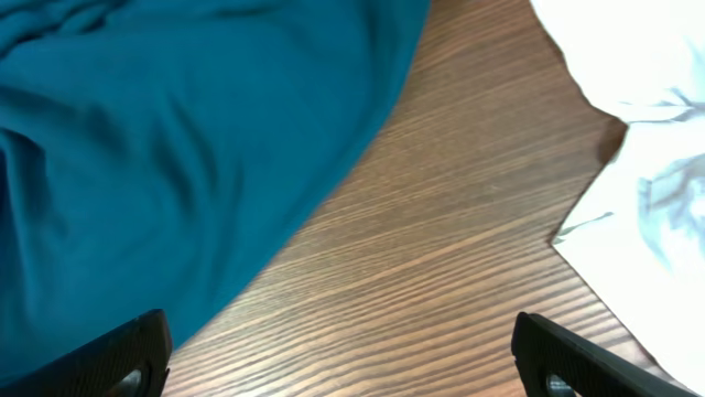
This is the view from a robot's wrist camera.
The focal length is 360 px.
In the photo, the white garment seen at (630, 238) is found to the right of the gripper.
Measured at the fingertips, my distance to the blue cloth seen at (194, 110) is 22.6 cm.
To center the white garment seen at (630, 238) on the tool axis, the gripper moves 18.7 cm right and 5.2 cm down.
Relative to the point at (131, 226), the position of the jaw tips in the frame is lower.
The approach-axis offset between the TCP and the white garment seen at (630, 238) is 13.3 cm.
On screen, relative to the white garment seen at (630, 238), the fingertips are lower.
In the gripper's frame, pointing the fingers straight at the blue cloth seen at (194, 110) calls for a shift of 11.6 cm left and 2.0 cm up.
